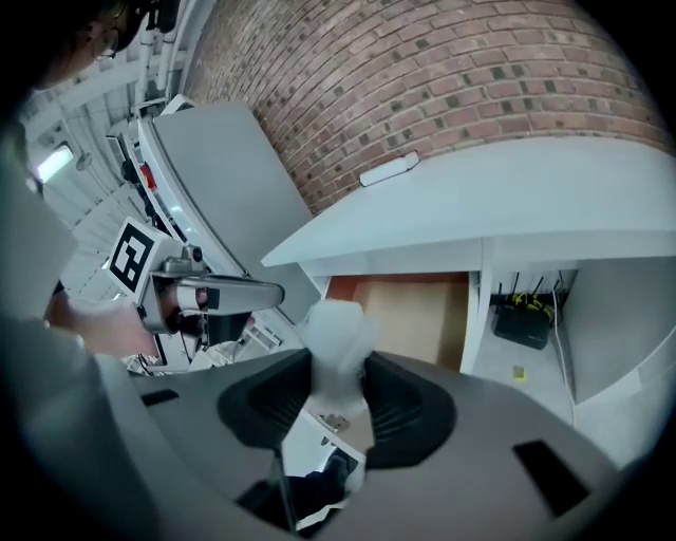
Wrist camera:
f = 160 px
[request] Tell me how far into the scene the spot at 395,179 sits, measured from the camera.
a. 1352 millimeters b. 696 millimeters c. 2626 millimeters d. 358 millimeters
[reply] d.
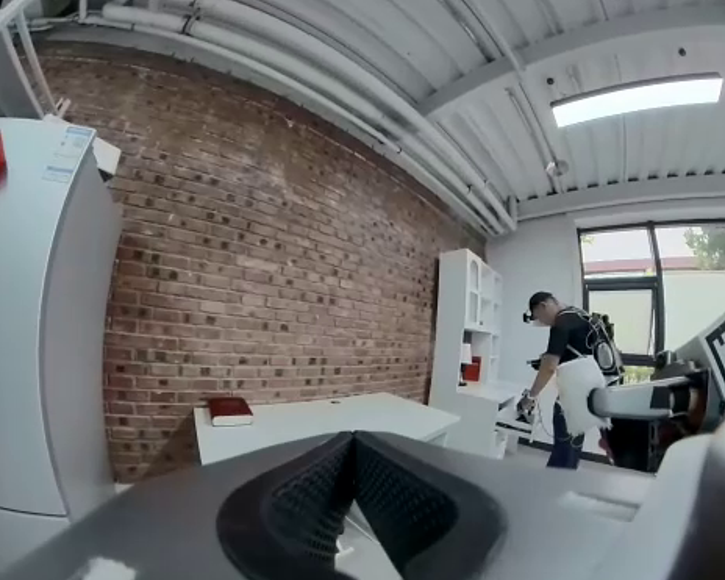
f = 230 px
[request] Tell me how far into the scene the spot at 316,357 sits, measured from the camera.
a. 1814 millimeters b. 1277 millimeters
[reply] b.
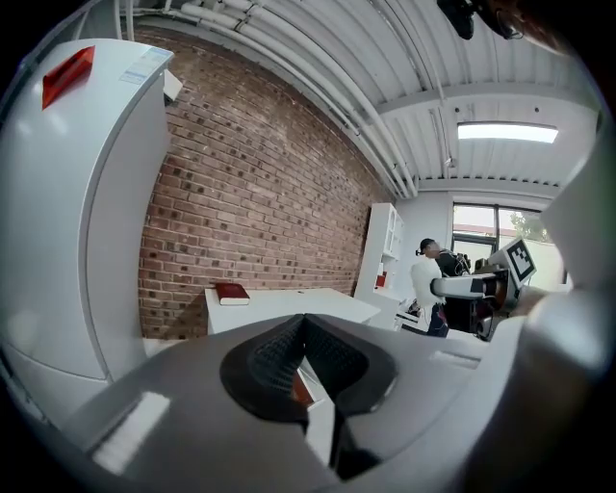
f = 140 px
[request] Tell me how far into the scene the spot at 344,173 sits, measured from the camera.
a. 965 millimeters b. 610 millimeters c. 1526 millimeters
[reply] c.
